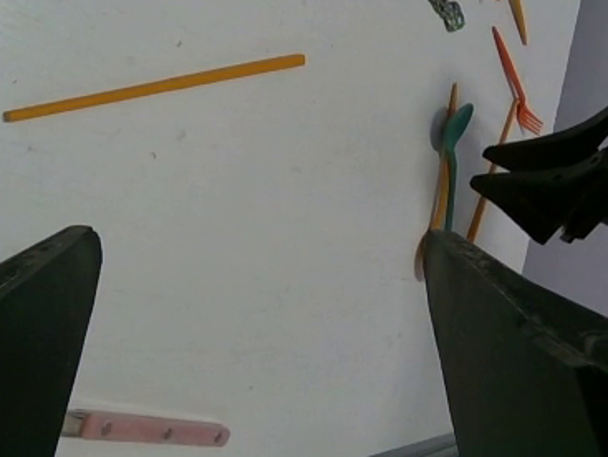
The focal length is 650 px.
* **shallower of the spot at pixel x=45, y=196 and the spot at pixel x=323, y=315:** spot at pixel x=45, y=196
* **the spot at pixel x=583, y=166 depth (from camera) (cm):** 50.3
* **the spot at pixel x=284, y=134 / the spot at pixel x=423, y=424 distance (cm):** 40.4
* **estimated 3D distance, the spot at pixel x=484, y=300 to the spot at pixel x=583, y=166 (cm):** 44.2
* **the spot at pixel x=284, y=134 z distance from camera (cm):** 39.0
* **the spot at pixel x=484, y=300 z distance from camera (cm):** 10.7
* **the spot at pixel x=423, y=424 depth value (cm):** 67.6
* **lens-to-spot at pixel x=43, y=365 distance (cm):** 11.9
